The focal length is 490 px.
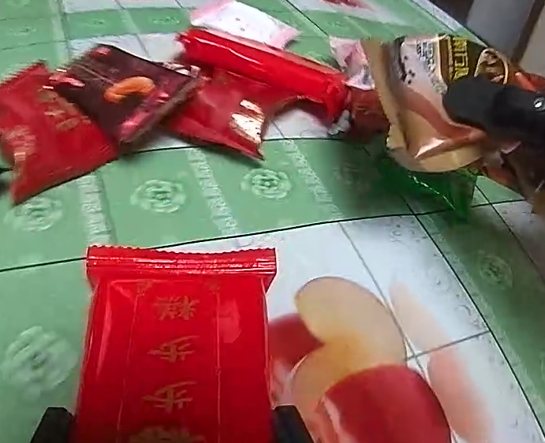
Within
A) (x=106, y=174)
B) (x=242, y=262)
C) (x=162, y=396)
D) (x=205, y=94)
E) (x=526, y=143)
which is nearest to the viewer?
(x=162, y=396)

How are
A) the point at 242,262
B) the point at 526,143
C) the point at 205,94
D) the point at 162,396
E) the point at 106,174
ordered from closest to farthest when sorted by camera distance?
1. the point at 162,396
2. the point at 242,262
3. the point at 526,143
4. the point at 106,174
5. the point at 205,94

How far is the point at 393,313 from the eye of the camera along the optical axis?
18.2cm

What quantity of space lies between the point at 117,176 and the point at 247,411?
0.424 feet

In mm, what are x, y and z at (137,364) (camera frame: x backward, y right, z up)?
(-110, -32, -34)

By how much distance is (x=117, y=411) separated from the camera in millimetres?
100

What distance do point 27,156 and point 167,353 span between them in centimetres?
10.9

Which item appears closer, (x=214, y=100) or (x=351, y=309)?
(x=351, y=309)

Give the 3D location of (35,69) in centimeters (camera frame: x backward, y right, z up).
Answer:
(-20.1, -10.6, 7.5)

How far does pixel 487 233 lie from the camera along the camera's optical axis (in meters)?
0.24

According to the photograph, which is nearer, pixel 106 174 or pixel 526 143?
pixel 526 143

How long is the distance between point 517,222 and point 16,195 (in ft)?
0.83

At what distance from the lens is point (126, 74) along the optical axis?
0.21m

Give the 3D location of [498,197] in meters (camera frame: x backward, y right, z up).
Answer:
(-0.266, 0.135, 0.018)

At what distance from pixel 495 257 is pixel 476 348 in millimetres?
63

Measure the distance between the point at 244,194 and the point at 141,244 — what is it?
54 millimetres

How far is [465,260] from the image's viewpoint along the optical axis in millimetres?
217

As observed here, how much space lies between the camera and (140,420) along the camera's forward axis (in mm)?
99

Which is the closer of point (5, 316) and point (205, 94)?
point (5, 316)

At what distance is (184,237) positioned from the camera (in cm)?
18.4

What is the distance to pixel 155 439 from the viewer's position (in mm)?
96

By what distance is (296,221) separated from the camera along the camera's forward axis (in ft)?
0.68
